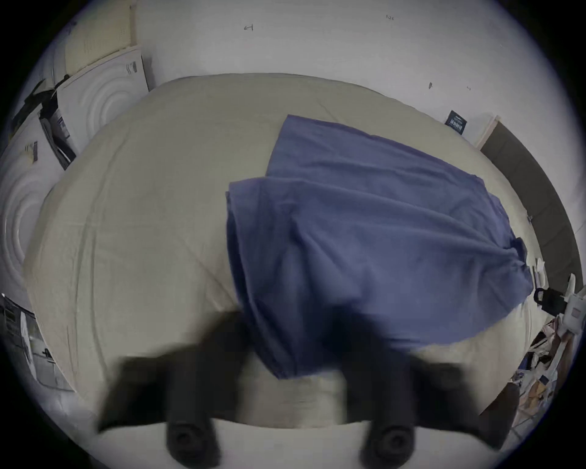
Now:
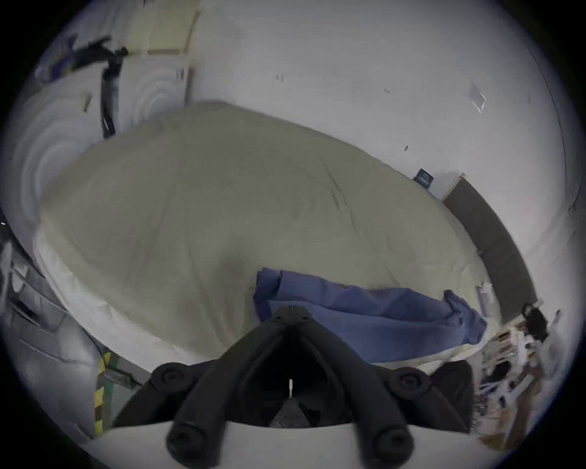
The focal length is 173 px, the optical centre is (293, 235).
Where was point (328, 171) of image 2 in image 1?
[331, 117]
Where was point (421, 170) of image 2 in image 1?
[452, 113]
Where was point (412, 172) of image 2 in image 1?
[442, 116]
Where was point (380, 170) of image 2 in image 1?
[406, 112]
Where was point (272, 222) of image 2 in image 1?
[193, 270]
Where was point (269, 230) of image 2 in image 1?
[186, 297]
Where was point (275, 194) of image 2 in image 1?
[212, 190]
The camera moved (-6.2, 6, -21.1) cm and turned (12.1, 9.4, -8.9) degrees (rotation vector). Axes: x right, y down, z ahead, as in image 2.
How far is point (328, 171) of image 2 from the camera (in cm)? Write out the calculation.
Same point in image 1: (331, 117)
Lens distortion: too large to triangulate
Depth by eye ≈ 53.0 cm
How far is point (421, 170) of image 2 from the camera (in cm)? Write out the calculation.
Same point in image 1: (452, 113)
Lens distortion: too large to triangulate
Depth by eye ≈ 107.0 cm
